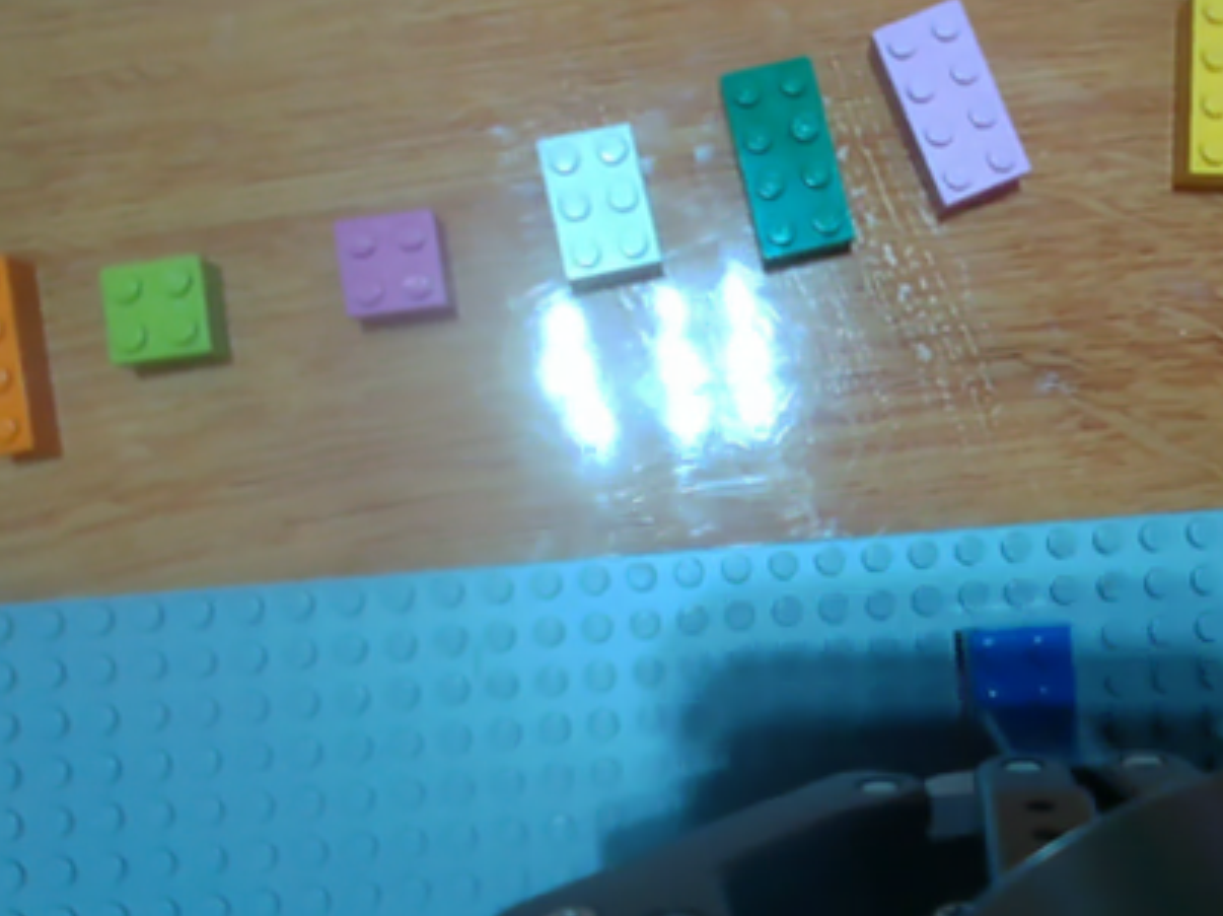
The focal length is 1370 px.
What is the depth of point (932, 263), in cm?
23.9
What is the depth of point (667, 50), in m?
0.240
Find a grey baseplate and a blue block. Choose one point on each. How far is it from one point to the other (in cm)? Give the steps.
Grey baseplate: at (415, 725), depth ≈ 22.6 cm
Blue block: at (1014, 671), depth ≈ 22.1 cm
Gap across the image ≈ 9.8 cm
Depth gap = 22.6 - 22.1 = 0.5 cm
Straight-line distance = sqrt(gap across the image^2 + depth gap^2) = sqrt(9.8^2 + 0.5^2) = 9.8 cm
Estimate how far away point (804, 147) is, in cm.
23.1
